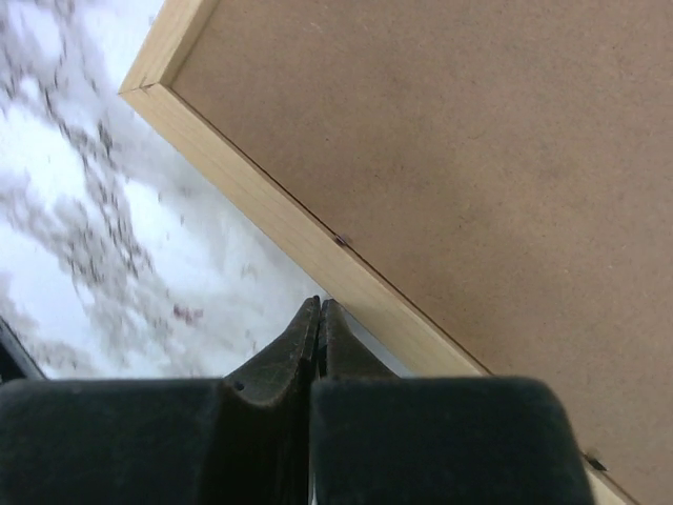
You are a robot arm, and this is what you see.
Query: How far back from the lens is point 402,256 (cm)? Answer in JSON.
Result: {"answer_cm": 13.9}
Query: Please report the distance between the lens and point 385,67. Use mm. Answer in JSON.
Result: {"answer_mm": 138}
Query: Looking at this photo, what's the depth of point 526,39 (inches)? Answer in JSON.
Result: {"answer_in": 5.0}
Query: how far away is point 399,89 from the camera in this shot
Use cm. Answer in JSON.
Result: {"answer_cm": 13.7}
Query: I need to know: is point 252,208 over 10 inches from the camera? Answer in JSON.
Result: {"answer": false}
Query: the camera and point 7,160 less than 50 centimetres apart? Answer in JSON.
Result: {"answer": true}
